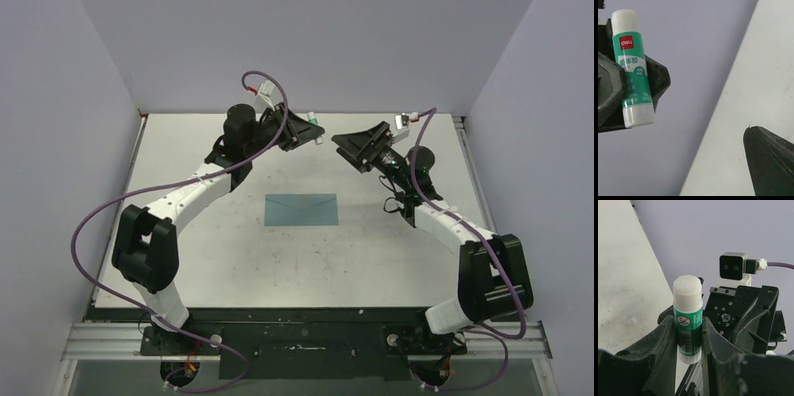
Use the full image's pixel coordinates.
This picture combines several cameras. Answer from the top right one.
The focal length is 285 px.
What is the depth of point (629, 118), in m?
0.173
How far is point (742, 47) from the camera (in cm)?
81.4
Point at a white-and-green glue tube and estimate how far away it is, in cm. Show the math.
Pixel: (632, 70)
Edges: (623, 10), (640, 126)
Size in pixels = √((640 - 623)² + (126 - 10)²) = 117 px
Actual size ≈ 7.5 cm
Distance = focal length · actual size / size in pixels = 285 · 7.5 / 117 = 18.3 cm
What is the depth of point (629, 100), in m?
0.173
